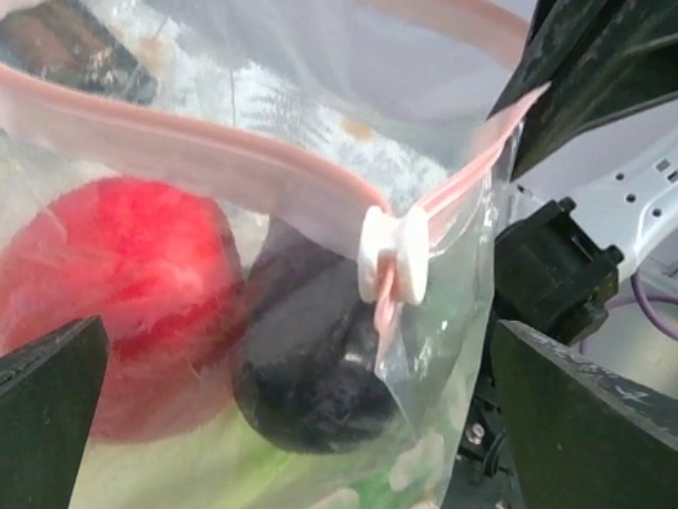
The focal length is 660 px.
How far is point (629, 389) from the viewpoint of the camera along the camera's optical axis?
0.338 feet

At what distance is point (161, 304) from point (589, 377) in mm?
96

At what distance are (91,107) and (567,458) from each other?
117 mm

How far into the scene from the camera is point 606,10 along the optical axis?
146 millimetres

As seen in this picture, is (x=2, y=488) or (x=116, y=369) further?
(x=116, y=369)

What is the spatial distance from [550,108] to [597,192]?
34.0cm

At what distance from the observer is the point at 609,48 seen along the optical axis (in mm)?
145

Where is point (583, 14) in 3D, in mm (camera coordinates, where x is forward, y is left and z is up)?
(146, -53, 52)

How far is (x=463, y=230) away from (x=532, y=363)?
3.0 centimetres

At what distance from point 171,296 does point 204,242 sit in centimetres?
1.5

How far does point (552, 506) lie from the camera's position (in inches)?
4.52

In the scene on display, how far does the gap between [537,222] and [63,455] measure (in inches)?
15.58

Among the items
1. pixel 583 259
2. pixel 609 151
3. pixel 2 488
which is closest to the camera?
pixel 2 488

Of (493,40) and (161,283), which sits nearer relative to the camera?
(161,283)

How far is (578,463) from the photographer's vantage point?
104 millimetres

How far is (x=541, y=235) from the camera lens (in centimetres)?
46.3

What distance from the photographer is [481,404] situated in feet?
1.647

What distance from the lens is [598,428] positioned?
0.321 ft

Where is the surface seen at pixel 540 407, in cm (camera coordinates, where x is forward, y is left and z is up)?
(12.1, -3.6, -2.8)

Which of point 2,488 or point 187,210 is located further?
point 187,210

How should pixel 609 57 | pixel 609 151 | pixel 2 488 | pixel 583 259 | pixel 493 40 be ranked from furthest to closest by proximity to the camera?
pixel 609 151 → pixel 583 259 → pixel 493 40 → pixel 609 57 → pixel 2 488

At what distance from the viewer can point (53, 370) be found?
0.383ft

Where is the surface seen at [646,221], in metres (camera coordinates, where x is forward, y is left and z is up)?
(0.447, -0.203, 0.022)
